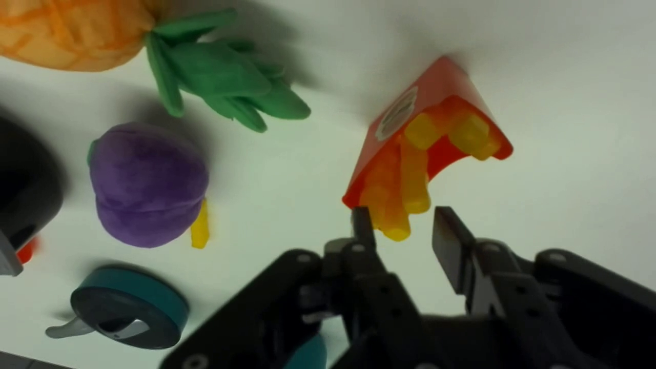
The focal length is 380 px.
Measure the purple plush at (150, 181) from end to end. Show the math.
Real span ≈ 7.8 cm
Opposite edges: (139, 123), (162, 244)
Span in the image = √((162 - 139)² + (244 - 123)²) = 123 px
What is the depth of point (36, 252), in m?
0.371
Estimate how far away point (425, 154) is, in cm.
16.0
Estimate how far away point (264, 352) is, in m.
0.086
